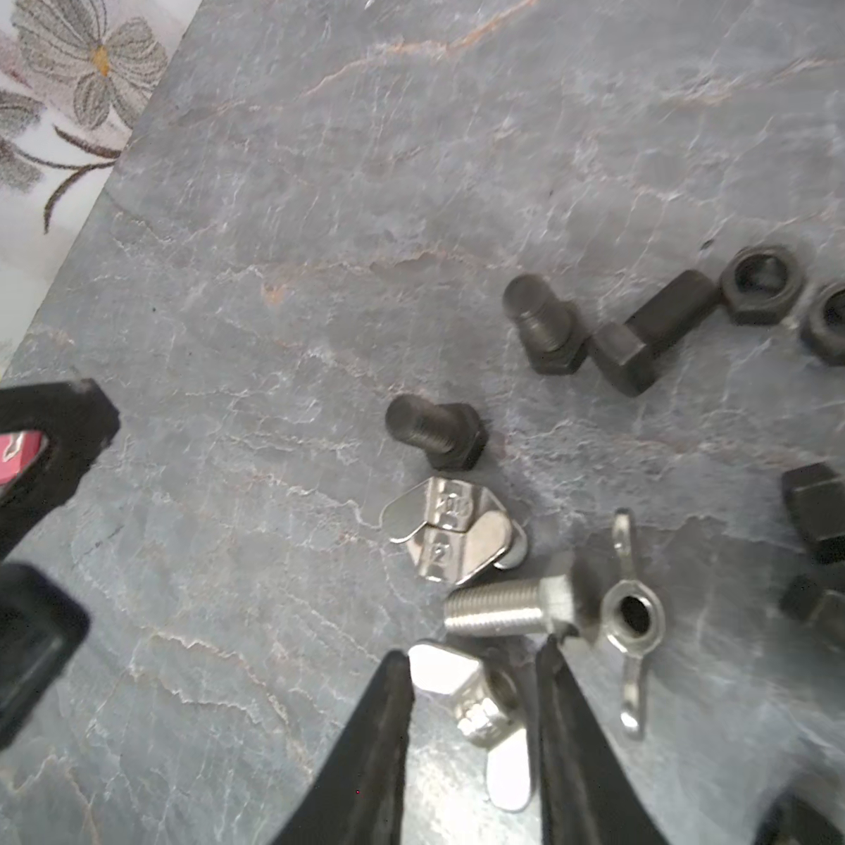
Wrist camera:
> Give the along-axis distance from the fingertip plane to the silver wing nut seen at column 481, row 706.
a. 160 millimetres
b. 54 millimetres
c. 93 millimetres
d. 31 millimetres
d. 31 millimetres
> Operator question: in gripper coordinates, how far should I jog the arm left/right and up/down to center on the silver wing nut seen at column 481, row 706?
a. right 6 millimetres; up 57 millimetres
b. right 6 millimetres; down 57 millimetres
b. right 6 millimetres; down 57 millimetres
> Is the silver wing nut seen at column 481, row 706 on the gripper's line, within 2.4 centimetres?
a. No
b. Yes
a. No
